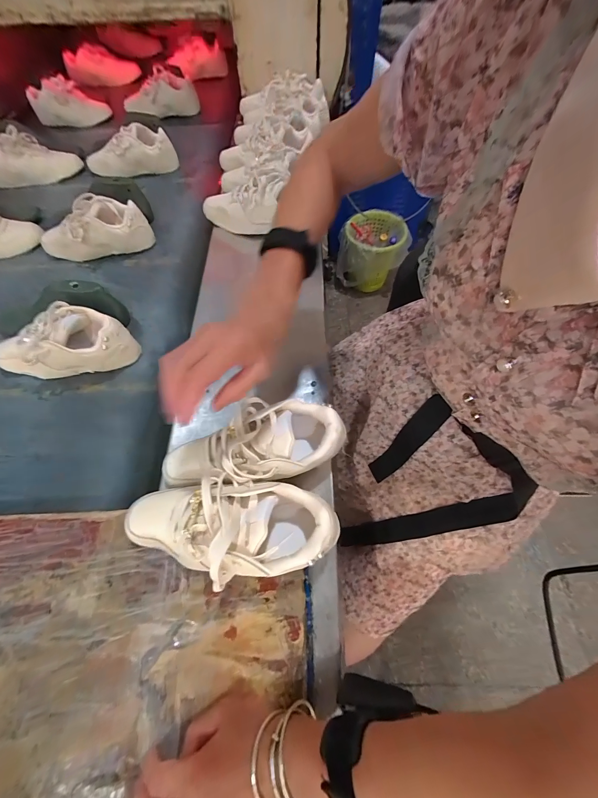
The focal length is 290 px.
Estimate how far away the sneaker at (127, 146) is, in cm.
84.4
